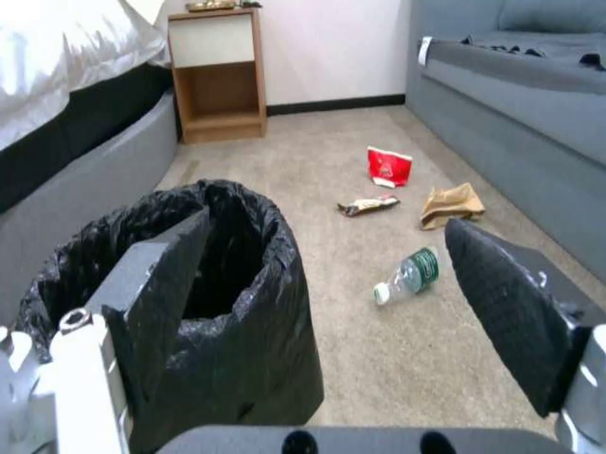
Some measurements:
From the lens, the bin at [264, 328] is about 25.9 cm away.
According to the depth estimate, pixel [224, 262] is 44.7 cm from the camera.
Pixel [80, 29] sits 79.3 cm from the camera.
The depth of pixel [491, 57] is 97.3 cm.
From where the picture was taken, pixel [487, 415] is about 47.9 cm away.
